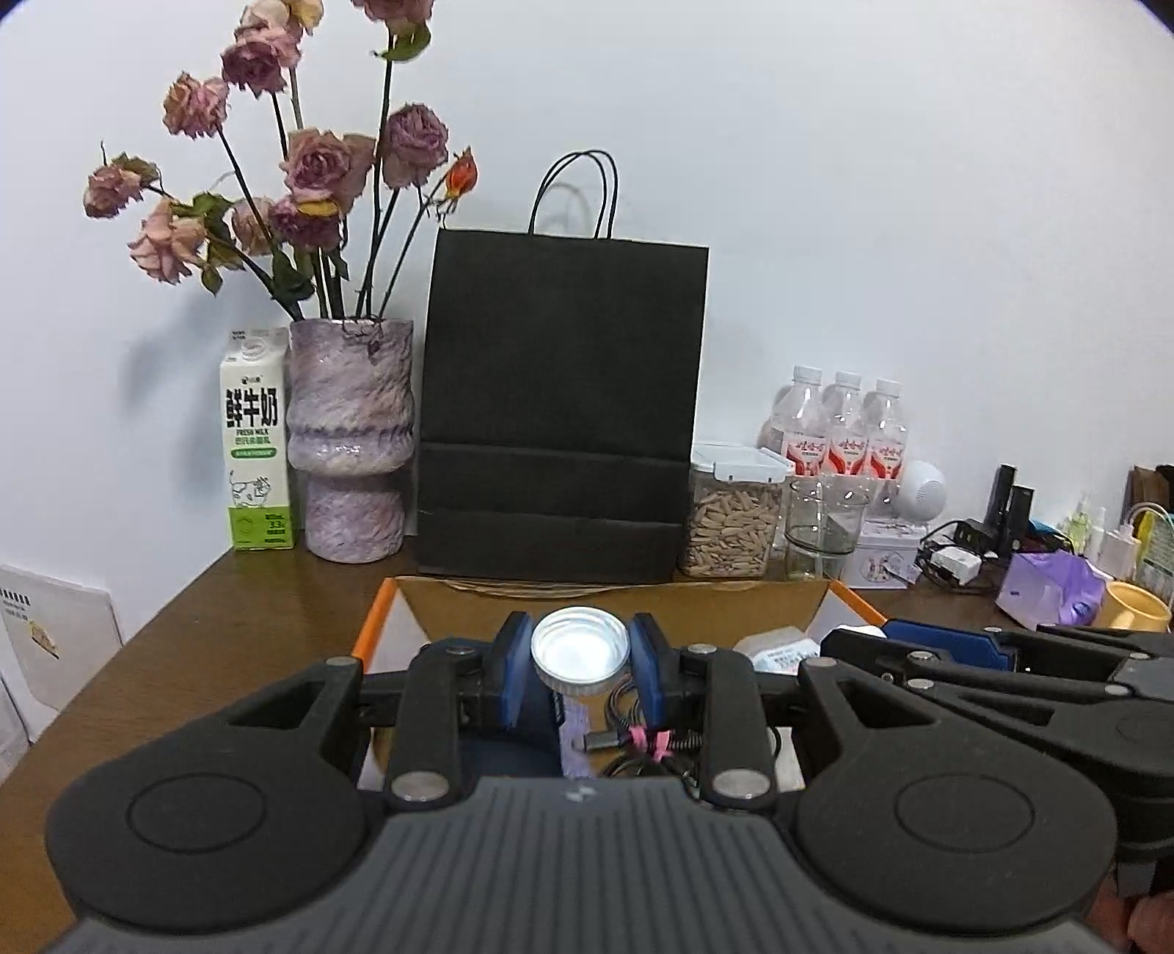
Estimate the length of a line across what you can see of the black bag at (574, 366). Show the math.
Physical span ≈ 24.8 cm
Opposite edges: (425, 354), (697, 376)
Apparent span = √((697 − 425)² + (376 − 354)²) = 273 px
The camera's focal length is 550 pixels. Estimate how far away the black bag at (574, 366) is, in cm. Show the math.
Depth = focal length × physical span / apparent span = 550 × 24.8 / 273 = 50.0 cm
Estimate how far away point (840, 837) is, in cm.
4.6
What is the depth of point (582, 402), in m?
0.493
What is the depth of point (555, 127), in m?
0.509
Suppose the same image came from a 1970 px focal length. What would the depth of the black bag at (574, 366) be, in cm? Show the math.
Depth = focal length × physical span / apparent span = 1970 × 24.8 / 273 = 179.0 cm
